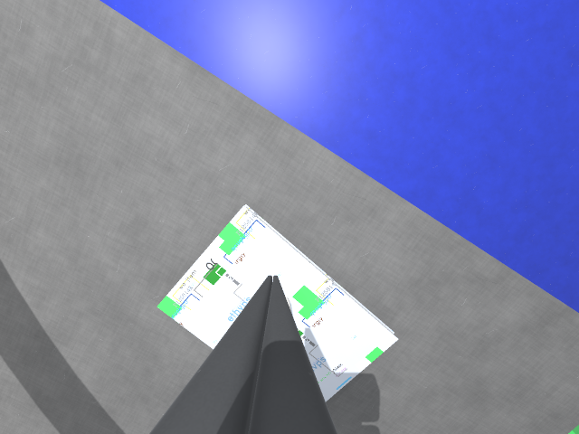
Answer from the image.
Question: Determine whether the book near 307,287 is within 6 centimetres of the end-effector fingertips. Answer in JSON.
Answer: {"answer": false}

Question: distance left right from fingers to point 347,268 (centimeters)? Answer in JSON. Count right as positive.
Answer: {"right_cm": 7.5}

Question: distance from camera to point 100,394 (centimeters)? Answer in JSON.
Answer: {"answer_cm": 30.5}

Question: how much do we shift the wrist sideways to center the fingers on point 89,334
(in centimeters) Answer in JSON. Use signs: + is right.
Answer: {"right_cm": -24.5}

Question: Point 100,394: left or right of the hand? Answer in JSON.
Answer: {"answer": "left"}

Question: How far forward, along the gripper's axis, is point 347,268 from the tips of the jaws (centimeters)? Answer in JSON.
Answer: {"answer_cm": 12.1}

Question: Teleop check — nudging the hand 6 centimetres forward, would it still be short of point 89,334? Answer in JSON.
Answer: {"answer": true}

